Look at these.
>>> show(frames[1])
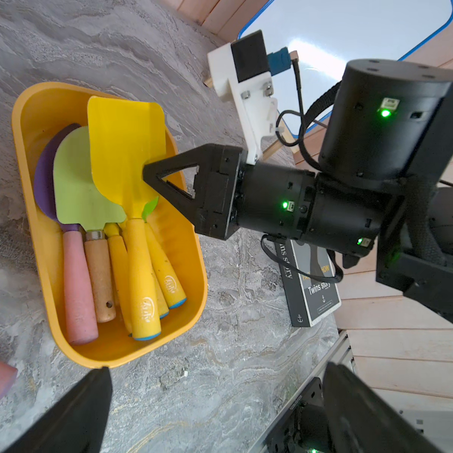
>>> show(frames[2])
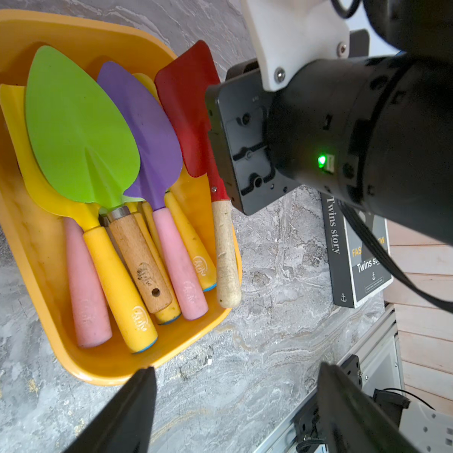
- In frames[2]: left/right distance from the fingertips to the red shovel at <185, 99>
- 3.9 centimeters left
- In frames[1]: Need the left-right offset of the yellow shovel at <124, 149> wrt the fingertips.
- 8.2 centimeters left
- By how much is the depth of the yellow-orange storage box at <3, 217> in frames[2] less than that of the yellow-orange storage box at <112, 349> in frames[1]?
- 8.3 centimeters
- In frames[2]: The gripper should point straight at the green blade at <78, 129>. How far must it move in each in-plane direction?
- 10.9 centimeters left, 6.8 centimeters up
